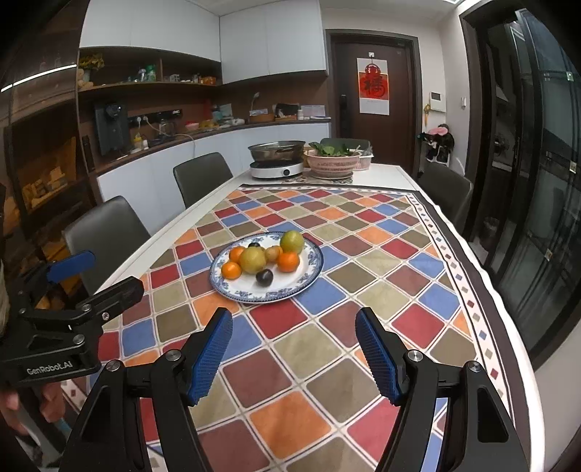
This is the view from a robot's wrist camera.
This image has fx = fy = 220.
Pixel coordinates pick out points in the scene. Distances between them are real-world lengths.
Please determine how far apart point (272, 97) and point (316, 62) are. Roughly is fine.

around 0.7m

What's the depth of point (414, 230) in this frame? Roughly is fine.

around 0.5m

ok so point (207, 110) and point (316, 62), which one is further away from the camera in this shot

point (207, 110)

